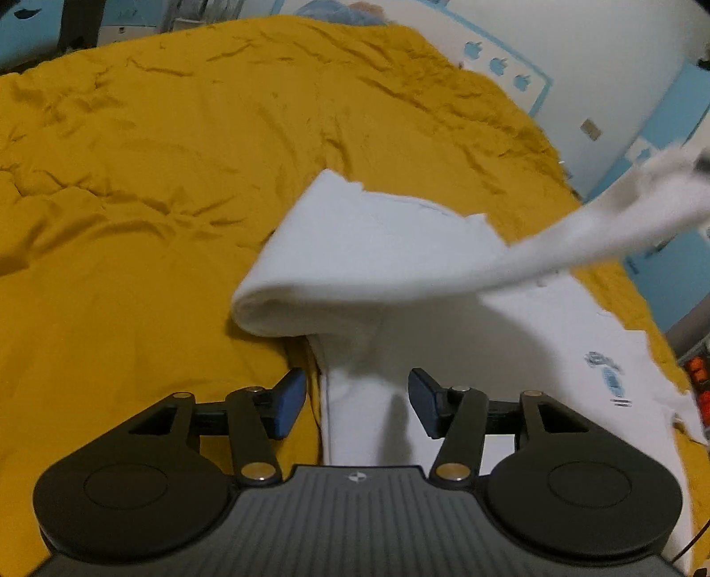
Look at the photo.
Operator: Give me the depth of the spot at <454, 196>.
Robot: 44.8 cm.
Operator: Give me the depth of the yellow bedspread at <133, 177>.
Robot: 21.1 cm.
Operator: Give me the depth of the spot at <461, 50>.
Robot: 136.2 cm.
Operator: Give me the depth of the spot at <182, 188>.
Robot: 22.8 cm.
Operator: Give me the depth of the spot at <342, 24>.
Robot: 103.3 cm.
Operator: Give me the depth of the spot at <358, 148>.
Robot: 41.0 cm.
